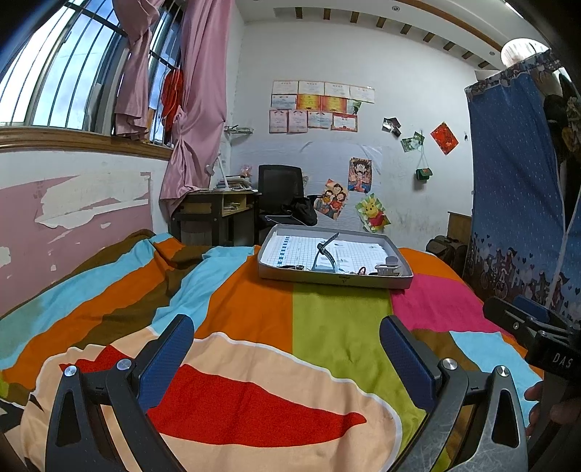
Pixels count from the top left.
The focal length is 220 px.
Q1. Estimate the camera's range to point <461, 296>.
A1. 0.4 metres.

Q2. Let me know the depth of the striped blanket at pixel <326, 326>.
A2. 0.4 metres.

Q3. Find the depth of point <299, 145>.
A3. 2.1 metres.

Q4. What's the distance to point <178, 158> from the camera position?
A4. 1.2 metres.

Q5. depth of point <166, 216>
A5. 1.2 metres.

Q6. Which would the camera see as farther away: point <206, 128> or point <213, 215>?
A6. Point <206, 128>.

